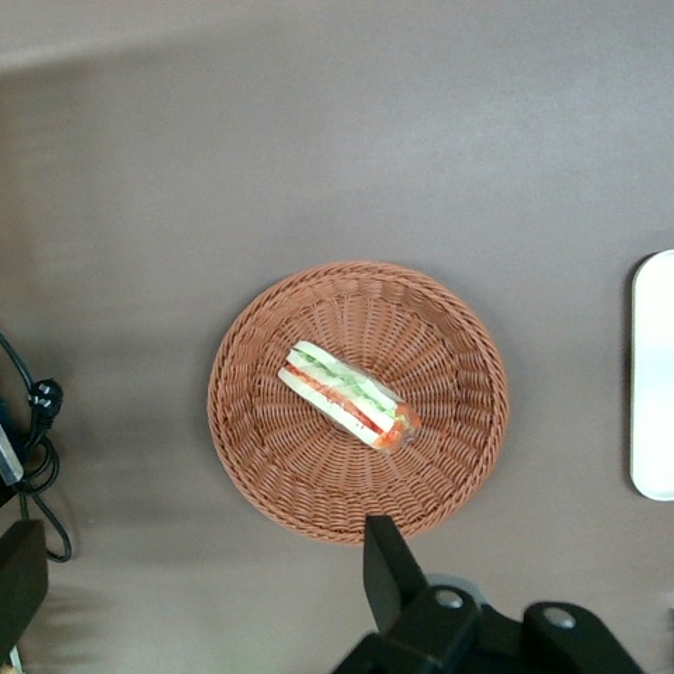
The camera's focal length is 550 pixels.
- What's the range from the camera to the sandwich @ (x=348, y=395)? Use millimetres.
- 492 mm.
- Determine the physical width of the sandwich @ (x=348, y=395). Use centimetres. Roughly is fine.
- 5 cm.
